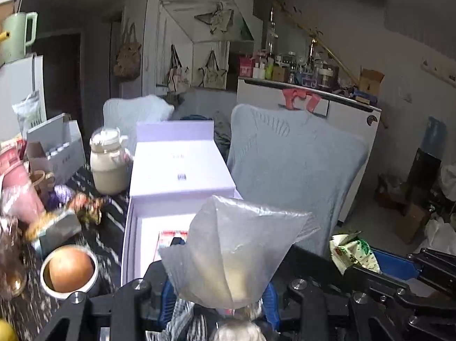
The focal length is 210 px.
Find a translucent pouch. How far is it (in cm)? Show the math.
Position in the image: (234, 251)
Edges: (196, 213), (272, 277)
Apparent size = √((272 − 196)² + (277 − 213)²) = 99 px
Physical size ≈ 4.2 cm
Distance = focal length × physical size ÷ apparent size = 210 × 4.2 ÷ 99 = 8.9 cm
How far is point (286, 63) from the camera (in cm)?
150.1
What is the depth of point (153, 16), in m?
1.452
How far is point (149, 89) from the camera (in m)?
1.822
